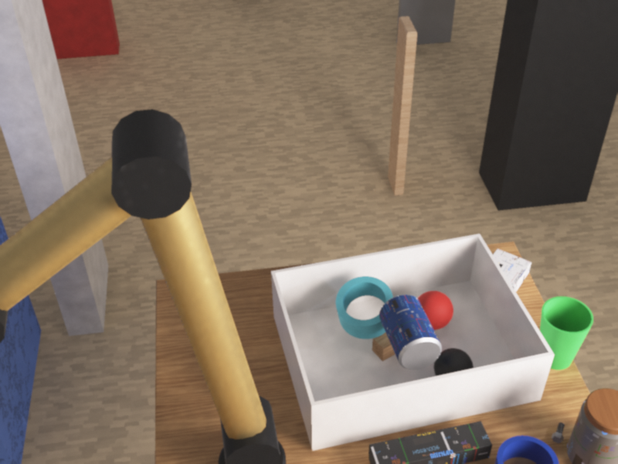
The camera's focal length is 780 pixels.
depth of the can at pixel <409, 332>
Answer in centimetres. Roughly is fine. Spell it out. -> One hundred twenty-six centimetres.
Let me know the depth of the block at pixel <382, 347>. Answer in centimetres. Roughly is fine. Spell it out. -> One hundred thirty-eight centimetres.
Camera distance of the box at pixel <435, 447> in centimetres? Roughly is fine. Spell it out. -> One hundred twenty-two centimetres.
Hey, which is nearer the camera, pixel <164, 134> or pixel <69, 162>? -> Pixel <164, 134>.
